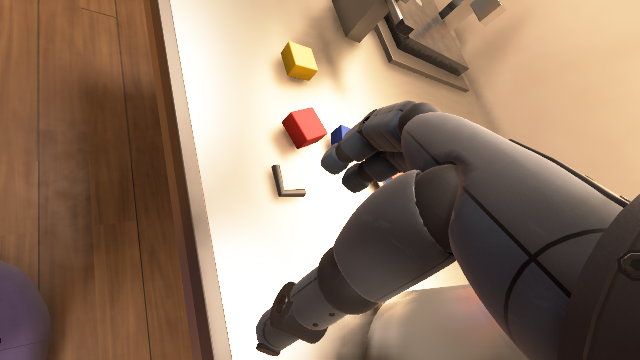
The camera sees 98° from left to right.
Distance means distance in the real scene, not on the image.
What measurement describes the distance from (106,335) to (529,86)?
1.644 metres

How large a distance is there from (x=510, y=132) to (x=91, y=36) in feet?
5.826

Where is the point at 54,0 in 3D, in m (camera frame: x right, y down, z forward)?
(-1.126, -0.761, 1.191)

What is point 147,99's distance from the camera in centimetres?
126.1

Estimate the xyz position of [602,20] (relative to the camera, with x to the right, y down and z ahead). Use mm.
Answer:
(864, -488, 859)

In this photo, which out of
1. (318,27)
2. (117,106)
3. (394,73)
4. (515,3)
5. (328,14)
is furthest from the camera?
(117,106)

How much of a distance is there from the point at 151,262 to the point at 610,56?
1.649 metres

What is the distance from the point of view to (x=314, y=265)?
1.203 feet

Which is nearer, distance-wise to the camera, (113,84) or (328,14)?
(328,14)

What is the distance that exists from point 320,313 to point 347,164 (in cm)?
10.0

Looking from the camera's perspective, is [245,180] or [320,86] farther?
[320,86]

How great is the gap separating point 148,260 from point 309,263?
919 millimetres

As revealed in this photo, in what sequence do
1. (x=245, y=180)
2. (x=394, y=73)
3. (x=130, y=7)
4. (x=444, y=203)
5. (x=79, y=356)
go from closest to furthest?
1. (x=444, y=203)
2. (x=245, y=180)
3. (x=394, y=73)
4. (x=79, y=356)
5. (x=130, y=7)

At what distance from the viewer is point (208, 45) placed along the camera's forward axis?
408mm

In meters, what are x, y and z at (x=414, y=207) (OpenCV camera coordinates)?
(0.023, 0.007, 0.069)

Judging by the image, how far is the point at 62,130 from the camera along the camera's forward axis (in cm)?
102.5

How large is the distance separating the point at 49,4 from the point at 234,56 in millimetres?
1358

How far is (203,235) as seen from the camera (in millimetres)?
265

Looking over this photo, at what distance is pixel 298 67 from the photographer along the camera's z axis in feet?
1.553

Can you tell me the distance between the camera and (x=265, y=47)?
481 mm

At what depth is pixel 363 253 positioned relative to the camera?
0.077 meters

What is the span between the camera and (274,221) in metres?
0.357
